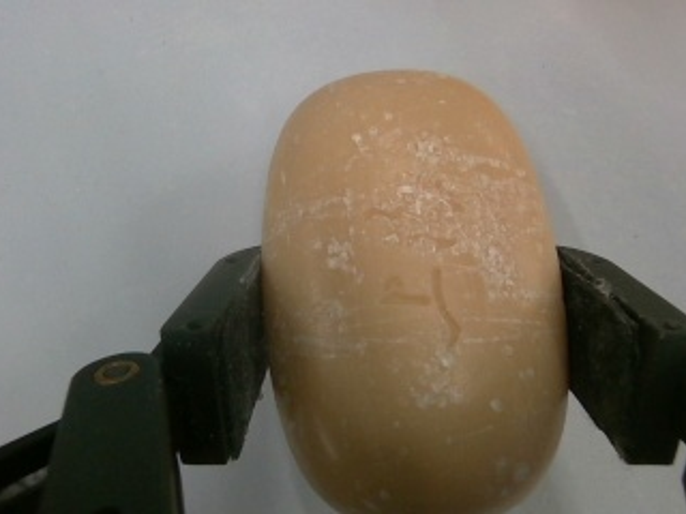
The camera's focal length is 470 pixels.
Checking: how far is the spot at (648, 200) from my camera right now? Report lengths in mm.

121

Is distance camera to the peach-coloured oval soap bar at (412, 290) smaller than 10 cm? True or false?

True

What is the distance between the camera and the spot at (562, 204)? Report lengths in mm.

123

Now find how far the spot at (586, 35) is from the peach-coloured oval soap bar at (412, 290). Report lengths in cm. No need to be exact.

11

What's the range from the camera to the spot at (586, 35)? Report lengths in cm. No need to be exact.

13

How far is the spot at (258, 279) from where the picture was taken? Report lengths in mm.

86

